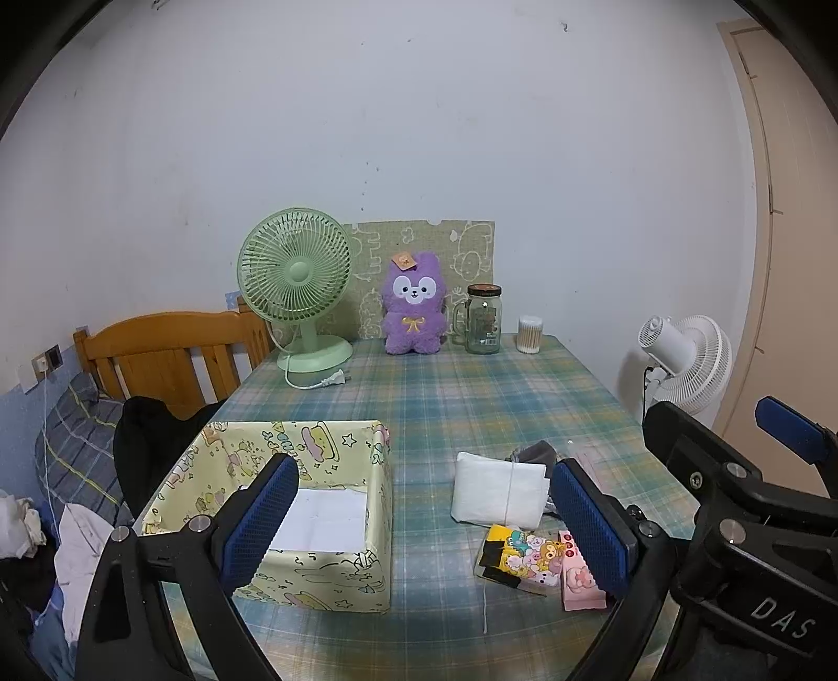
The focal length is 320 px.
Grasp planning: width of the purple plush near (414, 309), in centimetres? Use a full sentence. To fit around the purple plush near (414, 309), the fingers should spread 13.2 cm.
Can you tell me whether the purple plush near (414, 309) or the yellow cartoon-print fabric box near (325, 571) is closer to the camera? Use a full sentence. Comparing the purple plush near (414, 309) and the yellow cartoon-print fabric box near (325, 571), the smaller distance from the camera belongs to the yellow cartoon-print fabric box.
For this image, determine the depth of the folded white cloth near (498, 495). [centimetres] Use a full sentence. The distance from the camera to the folded white cloth near (498, 495) is 27.8 cm.
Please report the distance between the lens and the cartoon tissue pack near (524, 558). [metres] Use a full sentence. Along the camera's viewing axis, the cartoon tissue pack near (524, 558) is 0.232 m out.
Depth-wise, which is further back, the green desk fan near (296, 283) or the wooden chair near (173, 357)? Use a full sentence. Checking the green desk fan near (296, 283) against the wooden chair near (173, 357), the farther from the camera turns out to be the wooden chair.
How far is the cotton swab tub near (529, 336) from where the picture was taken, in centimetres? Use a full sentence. The estimated depth of the cotton swab tub near (529, 336) from the camera is 66.9 cm.
